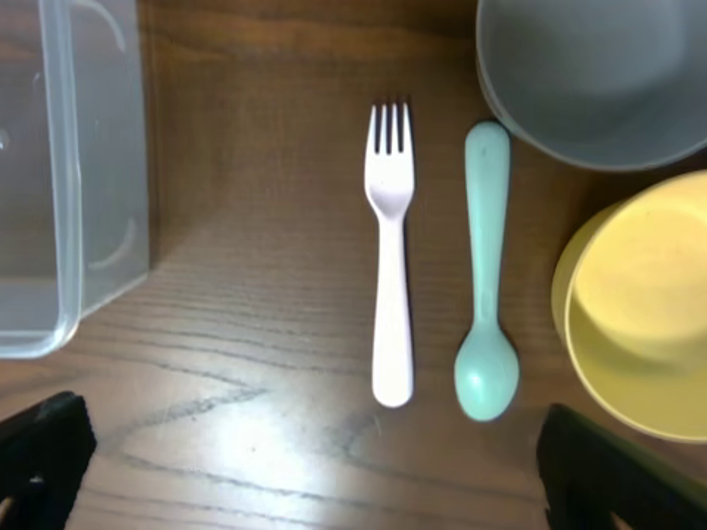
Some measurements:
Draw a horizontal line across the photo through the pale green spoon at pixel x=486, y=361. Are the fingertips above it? No
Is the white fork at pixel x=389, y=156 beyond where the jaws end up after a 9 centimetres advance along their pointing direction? Yes
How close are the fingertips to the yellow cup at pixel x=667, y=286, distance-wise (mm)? 243
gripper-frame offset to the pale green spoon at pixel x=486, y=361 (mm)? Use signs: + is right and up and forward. [96, -84, 141]
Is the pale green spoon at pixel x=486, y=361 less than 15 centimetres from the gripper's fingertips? No
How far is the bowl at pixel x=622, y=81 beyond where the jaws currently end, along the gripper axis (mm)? 181
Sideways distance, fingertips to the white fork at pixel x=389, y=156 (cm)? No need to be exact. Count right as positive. 4
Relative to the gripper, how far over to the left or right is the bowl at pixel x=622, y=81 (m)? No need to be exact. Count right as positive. 0.15
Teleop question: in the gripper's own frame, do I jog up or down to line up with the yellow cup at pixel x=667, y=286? down
